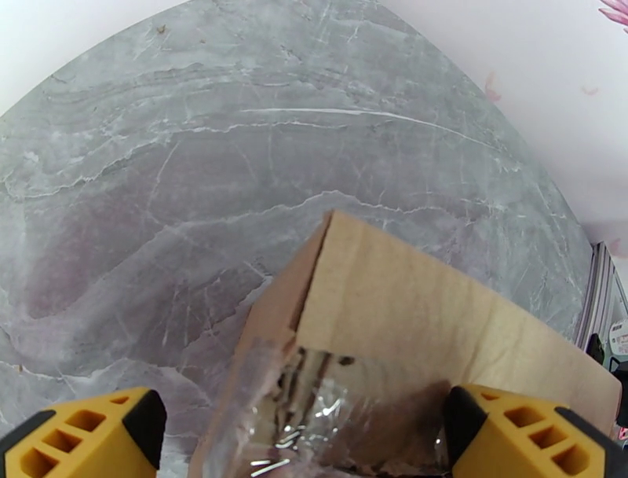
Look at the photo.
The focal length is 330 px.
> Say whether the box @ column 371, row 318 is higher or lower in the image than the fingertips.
higher
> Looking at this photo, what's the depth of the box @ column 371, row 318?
approx. 8.0 centimetres
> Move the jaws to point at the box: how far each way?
right: 1.4 centimetres and up: 3.2 centimetres
